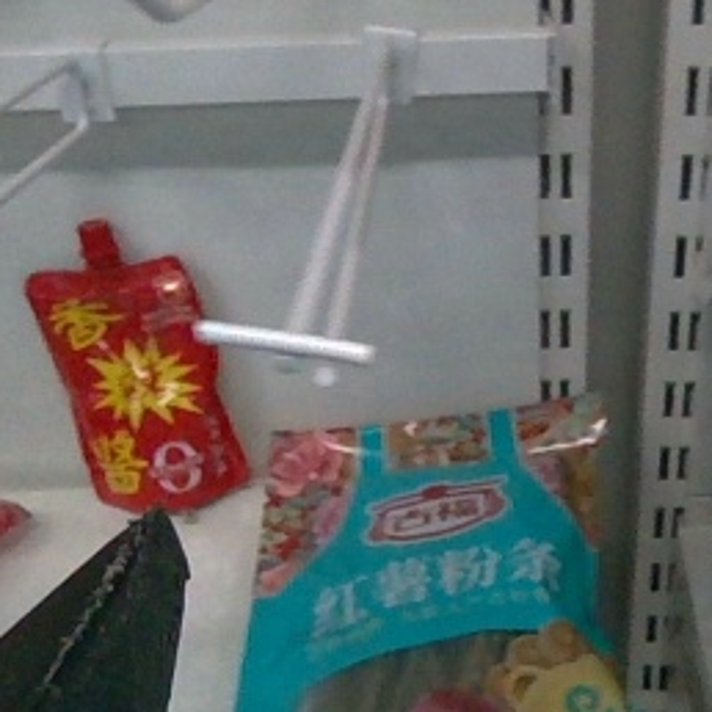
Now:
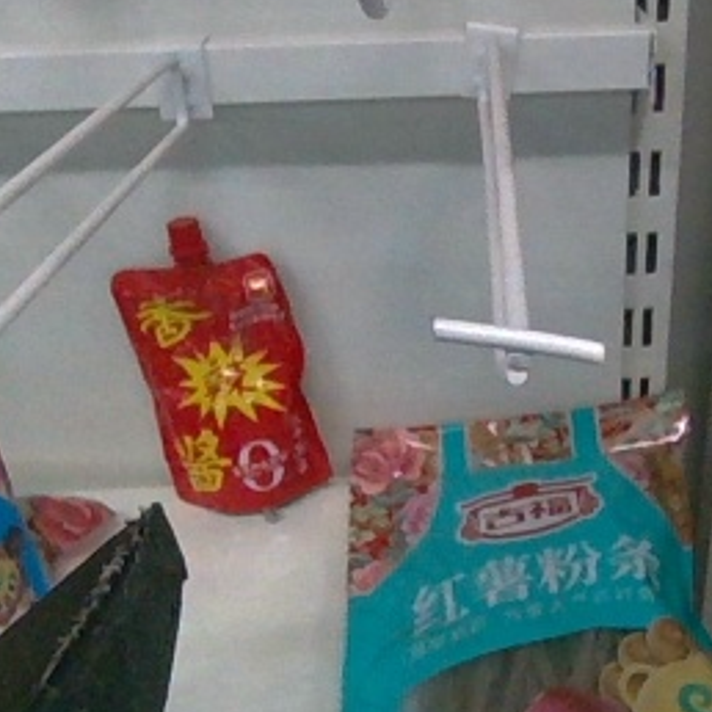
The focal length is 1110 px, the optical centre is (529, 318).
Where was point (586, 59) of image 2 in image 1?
[486, 62]
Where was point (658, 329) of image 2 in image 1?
[575, 331]
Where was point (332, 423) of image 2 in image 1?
[249, 425]
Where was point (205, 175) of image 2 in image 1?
[115, 177]
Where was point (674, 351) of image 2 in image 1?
[594, 354]
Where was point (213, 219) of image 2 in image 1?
[125, 221]
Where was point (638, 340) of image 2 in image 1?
[556, 342]
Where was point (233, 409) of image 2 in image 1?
[148, 411]
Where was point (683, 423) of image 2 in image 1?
[600, 425]
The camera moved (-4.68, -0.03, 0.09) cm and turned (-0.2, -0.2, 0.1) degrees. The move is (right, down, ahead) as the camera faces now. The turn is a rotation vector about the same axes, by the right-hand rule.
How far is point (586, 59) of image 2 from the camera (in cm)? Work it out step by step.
Match in image 1: (486, 62)
Lens distortion: small
Corrected for the turn = (486, 62) rotated by (0.2, 0.2, -0.1) degrees = (489, 58)
Shift in x = 489 - 586 = -97 px
Pixels from centre = 489 - 529 = -40 px
Depth = (focal length * move right - pixels from centre * move ahead) / shift = (1110 * (-4.68) - (-40) * 0.09) / (-97) = (-5194.8 - (-3.6)) / (-97) = -5191.2 / (-97) = 53.5 cm
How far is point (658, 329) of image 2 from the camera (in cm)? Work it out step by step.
Match in image 1: (575, 331)
Lens distortion: small
Corrected for the turn = (575, 331) rotated by (0.2, 0.2, -0.1) degrees = (579, 327)
Shift in x = 579 - 658 = -79 px
Pixels from centre = 579 - 529 = 50 px
Depth = (focal length * move right - pixels from centre * move ahead) / shift = (1110 * (-4.68) - 50 * 0.09) / (-79) = (-5194.8 - 4.5) / (-79) = -5199.3 / (-79) = 65.8 cm
